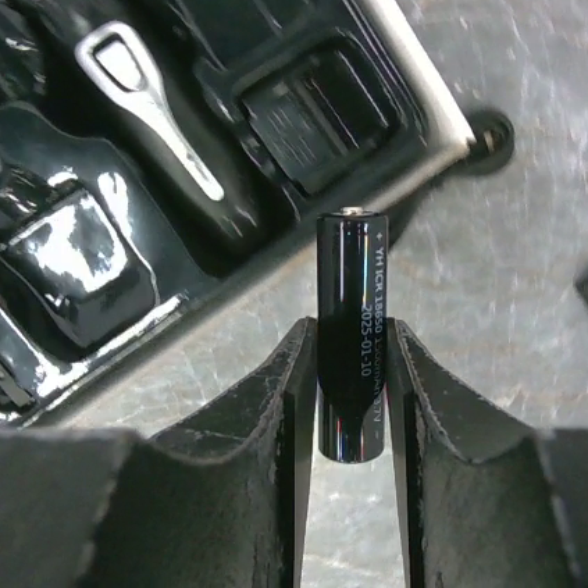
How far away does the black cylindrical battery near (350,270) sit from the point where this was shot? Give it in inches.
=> roughly 5.3 inches
